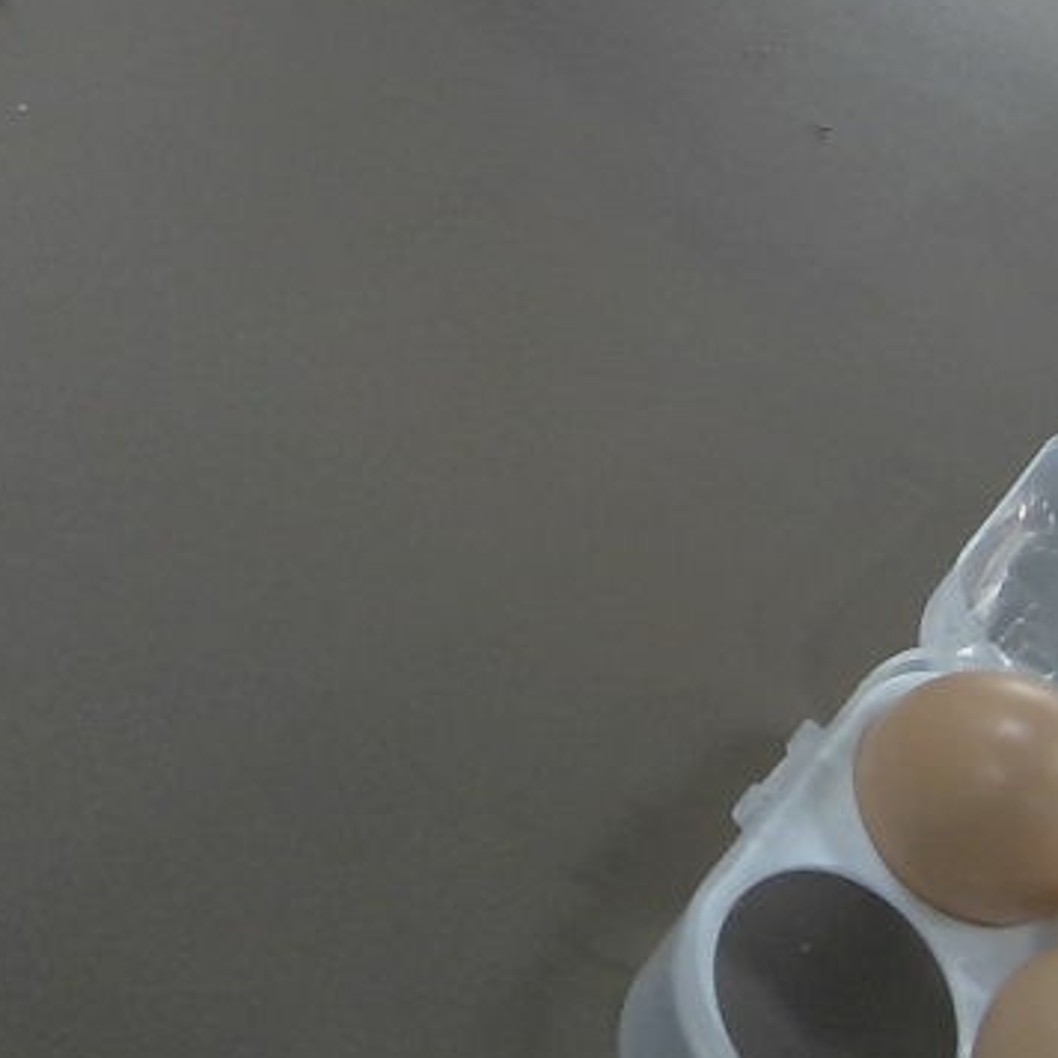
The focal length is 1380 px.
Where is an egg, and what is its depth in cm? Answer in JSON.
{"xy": [988, 792], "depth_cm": 21.8}
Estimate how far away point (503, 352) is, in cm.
32.5
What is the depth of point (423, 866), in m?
0.235
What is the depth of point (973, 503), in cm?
34.9
